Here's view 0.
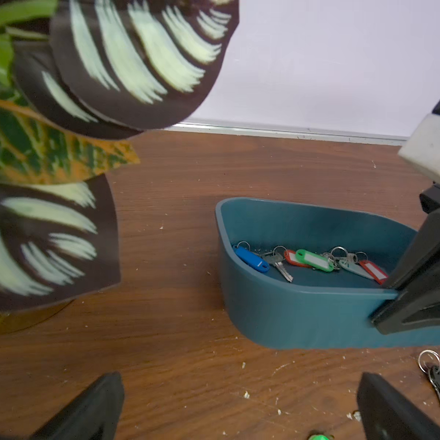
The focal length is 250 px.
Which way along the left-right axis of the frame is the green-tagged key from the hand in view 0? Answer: right
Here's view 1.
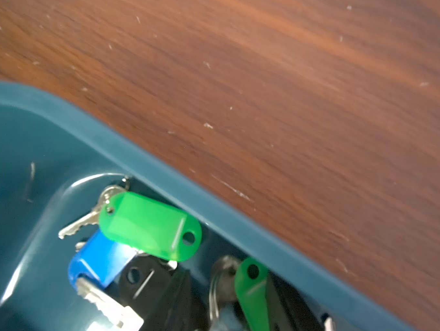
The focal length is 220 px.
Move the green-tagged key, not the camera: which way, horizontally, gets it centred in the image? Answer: right
